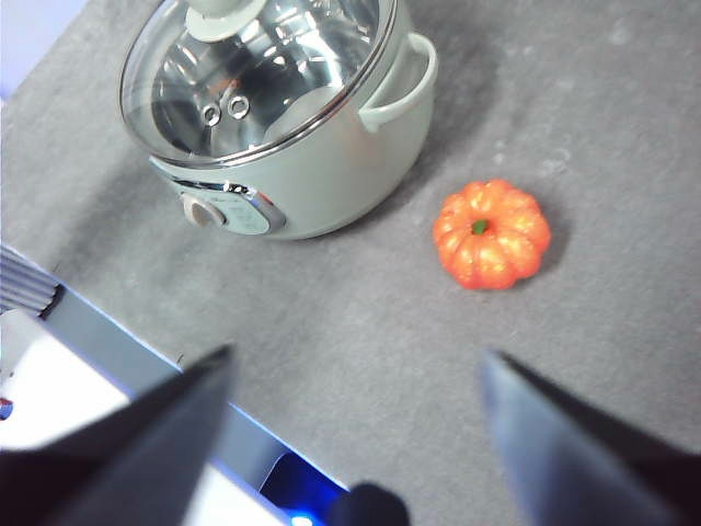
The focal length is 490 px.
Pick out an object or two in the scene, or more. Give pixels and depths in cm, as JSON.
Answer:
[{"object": "pumpkin", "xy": [493, 236], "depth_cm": 34.5}]

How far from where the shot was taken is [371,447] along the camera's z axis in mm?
365

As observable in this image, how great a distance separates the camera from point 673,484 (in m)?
0.07

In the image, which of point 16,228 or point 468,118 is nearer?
point 468,118

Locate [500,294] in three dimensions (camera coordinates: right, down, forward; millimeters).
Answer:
(108, 25, 379)

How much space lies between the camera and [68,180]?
613 millimetres

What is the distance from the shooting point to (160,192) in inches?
21.65

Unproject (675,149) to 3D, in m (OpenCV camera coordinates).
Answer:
(0.240, -0.085, 0.377)

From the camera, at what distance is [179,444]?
0.343 feet

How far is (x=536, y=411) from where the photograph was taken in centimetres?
10.9

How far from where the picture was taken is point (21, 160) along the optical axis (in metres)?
0.66

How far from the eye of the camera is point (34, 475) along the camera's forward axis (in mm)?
64

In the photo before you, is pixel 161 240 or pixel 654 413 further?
pixel 161 240

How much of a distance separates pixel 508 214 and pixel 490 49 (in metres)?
0.21

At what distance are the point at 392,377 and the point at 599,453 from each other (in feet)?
0.98

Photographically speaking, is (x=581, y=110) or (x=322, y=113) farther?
(x=581, y=110)

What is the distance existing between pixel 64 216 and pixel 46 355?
0.17 meters

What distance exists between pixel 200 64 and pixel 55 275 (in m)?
0.29
